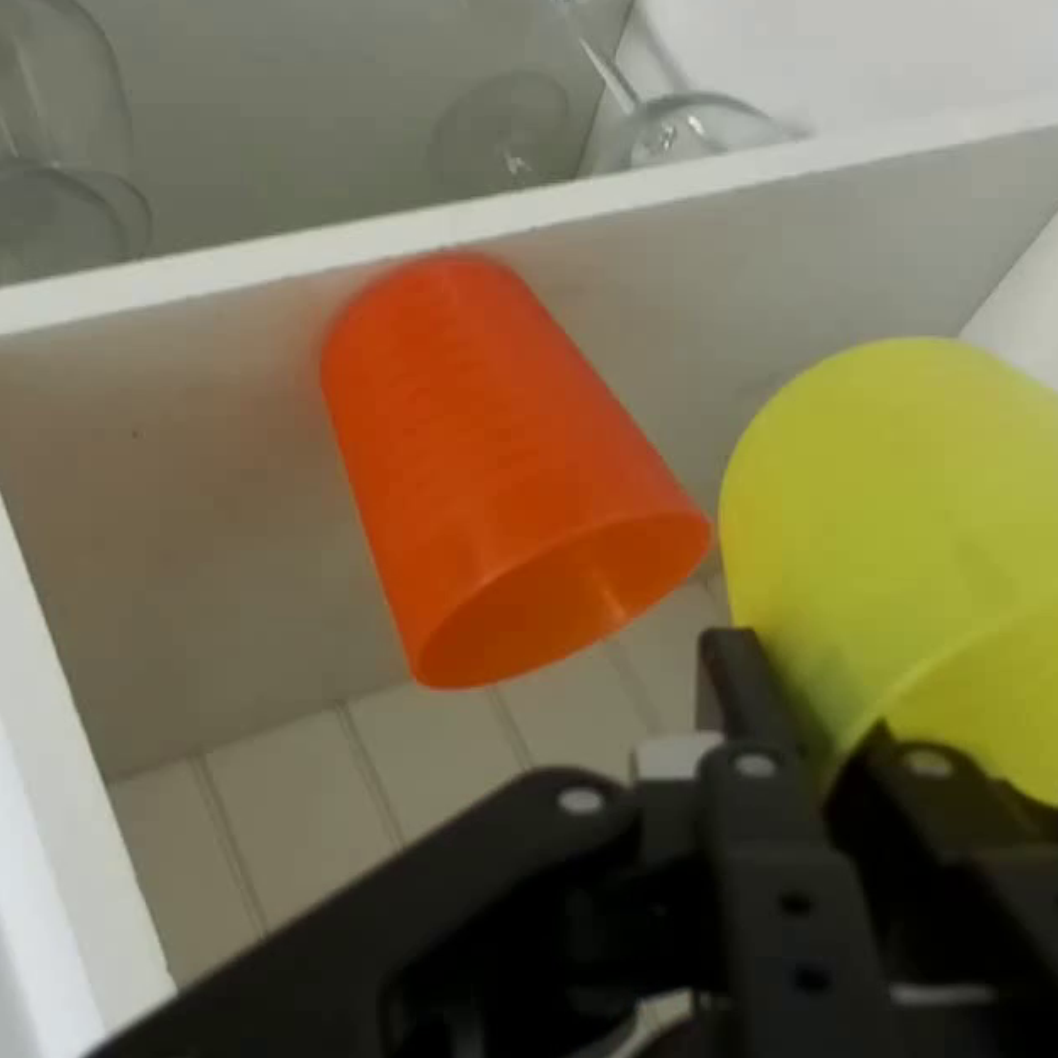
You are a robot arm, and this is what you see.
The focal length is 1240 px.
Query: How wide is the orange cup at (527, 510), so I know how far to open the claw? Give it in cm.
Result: Looks like 6.3 centimetres.
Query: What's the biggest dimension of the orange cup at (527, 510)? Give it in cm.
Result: close to 9.6 centimetres
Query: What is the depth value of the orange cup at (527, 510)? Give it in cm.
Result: Roughly 25.1 centimetres.
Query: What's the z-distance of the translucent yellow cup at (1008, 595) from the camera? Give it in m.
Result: Its depth is about 0.138 metres.
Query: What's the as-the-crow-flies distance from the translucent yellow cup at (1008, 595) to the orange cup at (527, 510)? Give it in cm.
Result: Around 12.7 centimetres.
